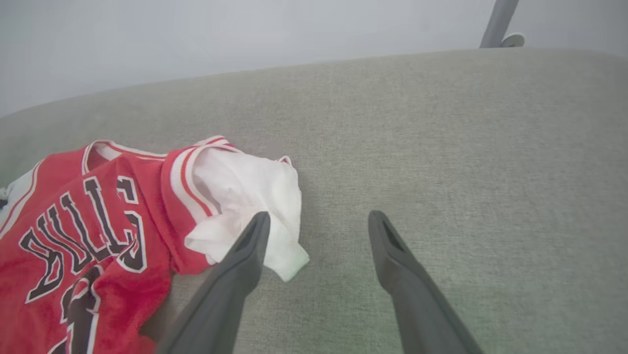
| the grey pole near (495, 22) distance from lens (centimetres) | 43 |
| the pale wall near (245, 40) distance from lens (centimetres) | 46 |
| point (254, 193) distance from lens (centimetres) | 15 |
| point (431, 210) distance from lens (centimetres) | 18 |
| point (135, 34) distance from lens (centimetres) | 45 |
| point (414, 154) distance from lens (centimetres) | 21 |
